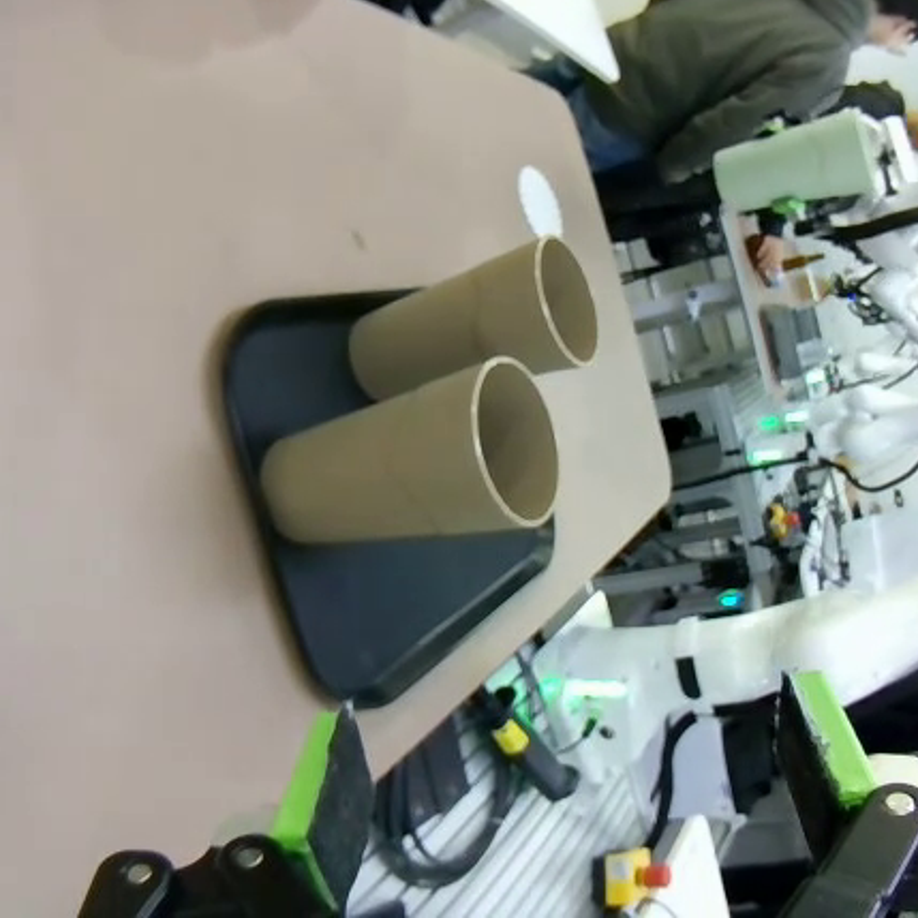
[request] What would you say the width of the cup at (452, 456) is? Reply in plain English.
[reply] Looks like 2.6 in.
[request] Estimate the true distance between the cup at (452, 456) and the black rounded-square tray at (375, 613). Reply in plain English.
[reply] Estimated: 7.0 in.
